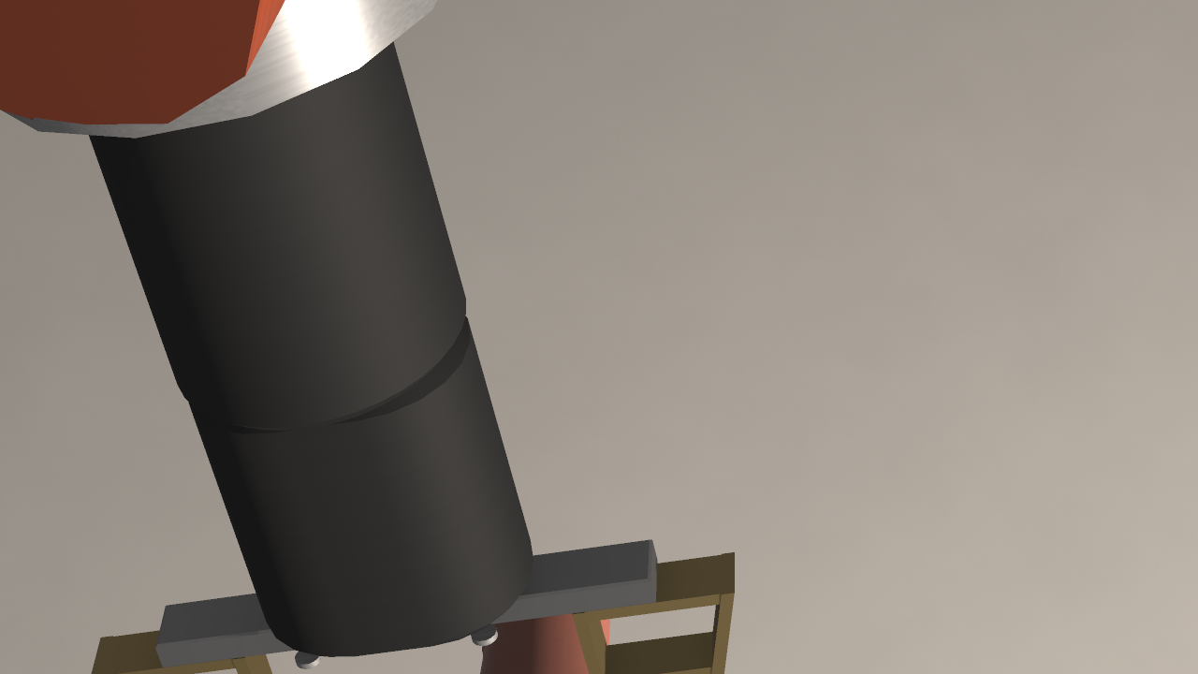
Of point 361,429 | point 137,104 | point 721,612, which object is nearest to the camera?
point 137,104

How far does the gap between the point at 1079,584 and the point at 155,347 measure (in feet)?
1.17

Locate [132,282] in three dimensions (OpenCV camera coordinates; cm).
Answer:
(-17.9, -2.1, 117.3)

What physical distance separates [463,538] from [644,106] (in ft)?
2.23

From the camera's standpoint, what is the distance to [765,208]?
119.2cm

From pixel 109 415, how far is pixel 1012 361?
0.34m

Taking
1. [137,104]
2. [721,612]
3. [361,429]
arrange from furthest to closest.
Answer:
1. [721,612]
2. [361,429]
3. [137,104]

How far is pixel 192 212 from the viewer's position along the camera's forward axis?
0.50 m

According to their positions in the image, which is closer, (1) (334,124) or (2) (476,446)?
(1) (334,124)

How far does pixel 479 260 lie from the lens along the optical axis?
3.866 ft

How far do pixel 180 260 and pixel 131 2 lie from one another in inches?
2.93

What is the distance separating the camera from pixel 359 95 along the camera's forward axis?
50.2 centimetres

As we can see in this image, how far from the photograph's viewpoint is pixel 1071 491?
3.693 feet

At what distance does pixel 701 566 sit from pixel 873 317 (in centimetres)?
59.4

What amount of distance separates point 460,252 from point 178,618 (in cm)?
59.8

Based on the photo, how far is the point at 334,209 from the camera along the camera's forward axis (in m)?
0.51

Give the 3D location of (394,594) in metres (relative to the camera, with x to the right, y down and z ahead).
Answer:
(-0.037, 0.047, 0.557)

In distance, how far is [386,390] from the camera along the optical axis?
0.53 metres

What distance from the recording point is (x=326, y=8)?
1.547 feet

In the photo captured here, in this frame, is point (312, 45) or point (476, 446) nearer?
point (312, 45)

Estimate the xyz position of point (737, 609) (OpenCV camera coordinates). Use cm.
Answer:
(5.0, 9.8, 110.0)

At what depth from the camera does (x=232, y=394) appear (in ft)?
1.72
